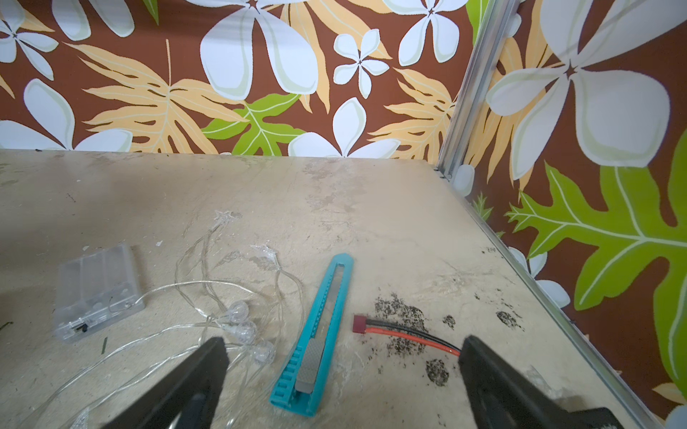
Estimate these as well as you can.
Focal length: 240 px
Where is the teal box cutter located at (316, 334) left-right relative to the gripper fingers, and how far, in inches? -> I'd say 0.9 in to the left.
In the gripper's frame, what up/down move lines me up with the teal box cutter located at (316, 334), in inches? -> The gripper should go 3.4 in down.
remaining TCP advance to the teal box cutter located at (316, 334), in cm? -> 7.6 cm.
